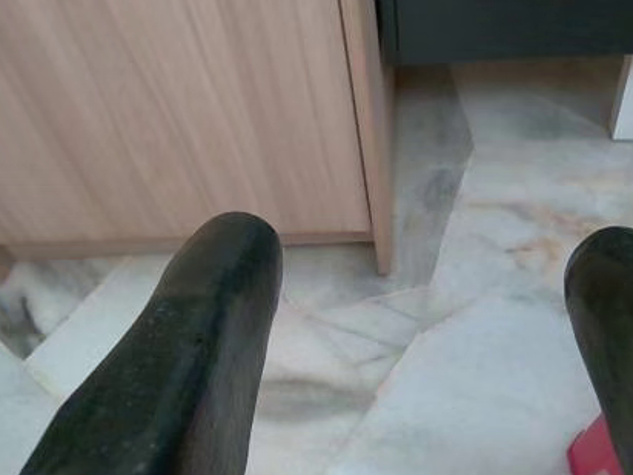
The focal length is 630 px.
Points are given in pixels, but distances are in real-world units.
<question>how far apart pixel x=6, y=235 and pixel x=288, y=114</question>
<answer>About 44.2 centimeters apart.</answer>
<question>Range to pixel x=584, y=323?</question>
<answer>The depth is 9.6 centimeters.</answer>
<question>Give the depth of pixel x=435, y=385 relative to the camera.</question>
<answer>Its depth is about 72.1 centimeters.</answer>
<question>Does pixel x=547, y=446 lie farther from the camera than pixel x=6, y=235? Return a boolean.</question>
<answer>false</answer>
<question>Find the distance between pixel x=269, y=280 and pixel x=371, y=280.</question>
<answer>Roughly 73.7 centimeters in a straight line.</answer>
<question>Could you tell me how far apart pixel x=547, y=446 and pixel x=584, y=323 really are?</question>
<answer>About 63.0 centimeters apart.</answer>
